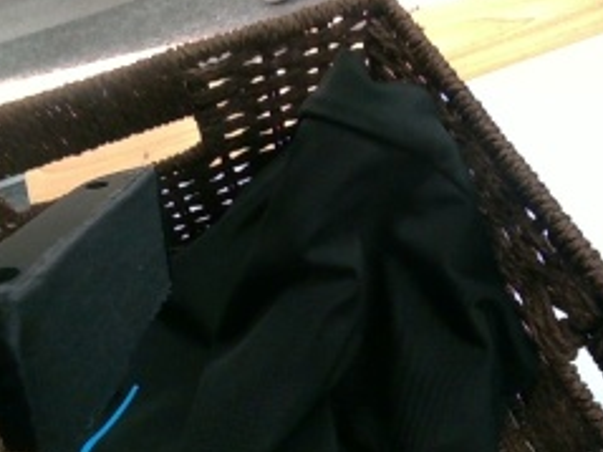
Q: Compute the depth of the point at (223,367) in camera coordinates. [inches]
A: 7.2
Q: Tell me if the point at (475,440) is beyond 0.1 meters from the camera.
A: Yes.
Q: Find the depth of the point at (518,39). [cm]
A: 38.7
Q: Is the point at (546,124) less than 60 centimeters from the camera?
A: Yes.
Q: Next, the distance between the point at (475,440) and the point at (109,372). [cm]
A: 14.9
